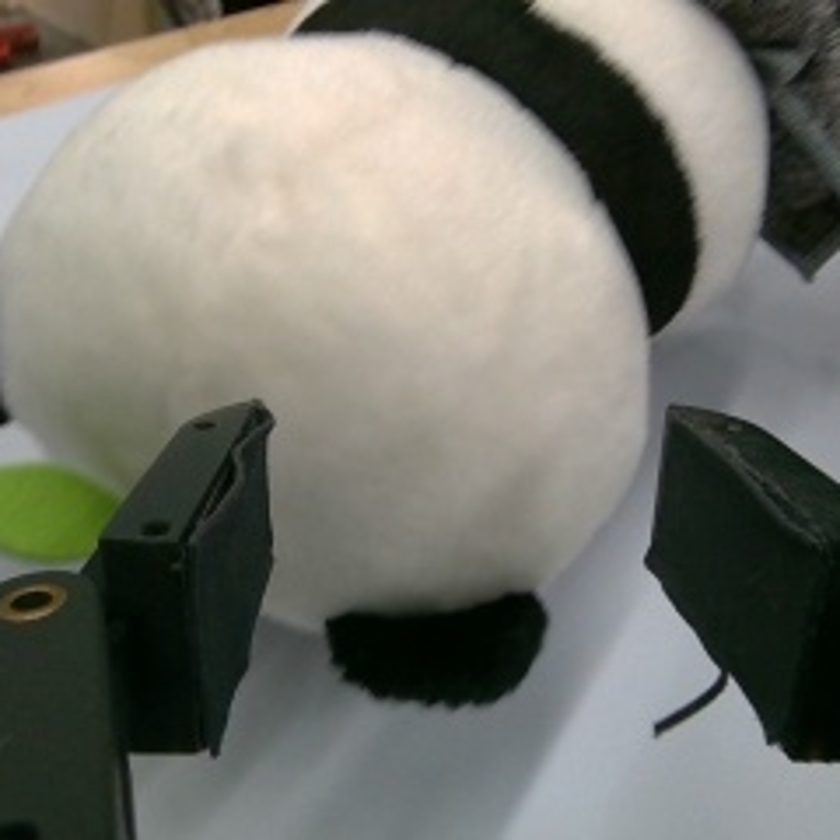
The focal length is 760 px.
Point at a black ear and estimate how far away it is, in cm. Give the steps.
Location: (439, 656)
Edges: (435, 615), (445, 705)
Size in pixels = √((445 - 435)² + (705 - 615)²) = 91 px
Physical size ≈ 1.6 cm
Depth = focal length · physical size / size in pixels = 760 · 1.6 / 91 = 13.4 cm
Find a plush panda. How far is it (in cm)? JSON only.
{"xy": [379, 222], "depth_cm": 12.7}
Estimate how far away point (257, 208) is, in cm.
12.6
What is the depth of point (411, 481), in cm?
13.5
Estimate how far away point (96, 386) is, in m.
0.138
